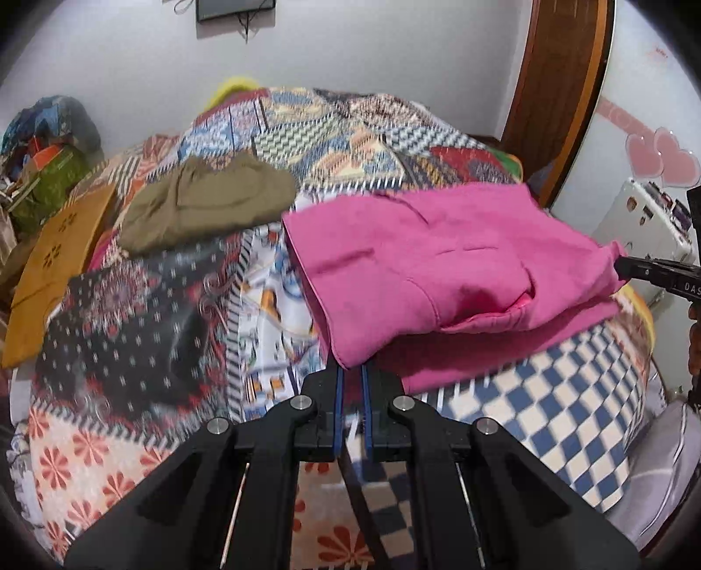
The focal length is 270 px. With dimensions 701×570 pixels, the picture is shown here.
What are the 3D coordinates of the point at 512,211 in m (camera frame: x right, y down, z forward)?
(0.198, -0.088, 0.280)

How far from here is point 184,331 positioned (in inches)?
7.35

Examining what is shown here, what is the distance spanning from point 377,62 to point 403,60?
18.4 centimetres

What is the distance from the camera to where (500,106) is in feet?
5.615

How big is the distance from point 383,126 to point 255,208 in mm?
340

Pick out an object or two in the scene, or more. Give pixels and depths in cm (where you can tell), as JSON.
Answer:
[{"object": "mustard-yellow garment", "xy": [53, 272]}, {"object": "patchwork bedspread", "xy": [175, 307], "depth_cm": 19.4}]

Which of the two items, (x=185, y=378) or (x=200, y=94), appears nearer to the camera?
(x=185, y=378)

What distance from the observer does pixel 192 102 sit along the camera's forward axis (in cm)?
102.7

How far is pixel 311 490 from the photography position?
0.111m

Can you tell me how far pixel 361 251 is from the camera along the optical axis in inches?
7.71

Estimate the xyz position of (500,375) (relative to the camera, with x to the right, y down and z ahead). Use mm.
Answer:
(85, 53, 130)

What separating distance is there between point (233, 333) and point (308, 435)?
173 mm

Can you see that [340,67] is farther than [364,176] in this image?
Yes

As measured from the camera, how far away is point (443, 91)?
59.30 inches

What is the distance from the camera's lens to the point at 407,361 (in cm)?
13.5

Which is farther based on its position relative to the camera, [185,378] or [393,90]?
[393,90]

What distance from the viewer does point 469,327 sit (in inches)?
5.19

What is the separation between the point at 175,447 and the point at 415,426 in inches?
7.28
